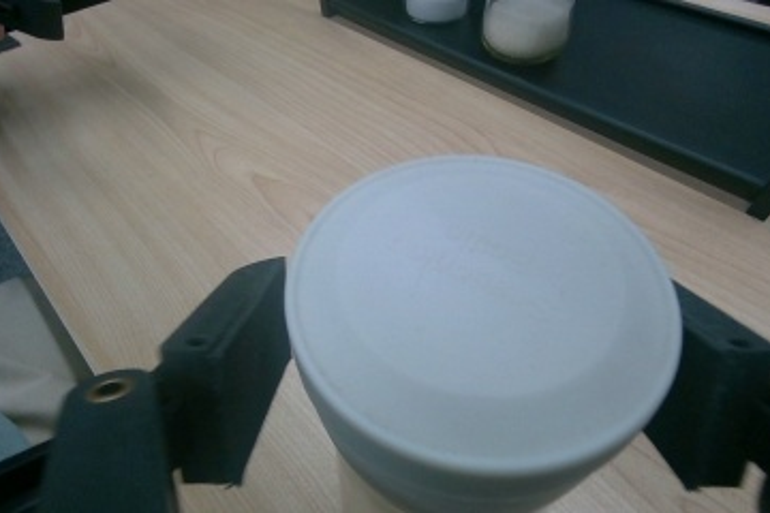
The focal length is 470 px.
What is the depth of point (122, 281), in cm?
27.6
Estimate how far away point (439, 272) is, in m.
0.082
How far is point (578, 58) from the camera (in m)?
0.387
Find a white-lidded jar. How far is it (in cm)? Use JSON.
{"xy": [484, 313], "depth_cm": 7.7}
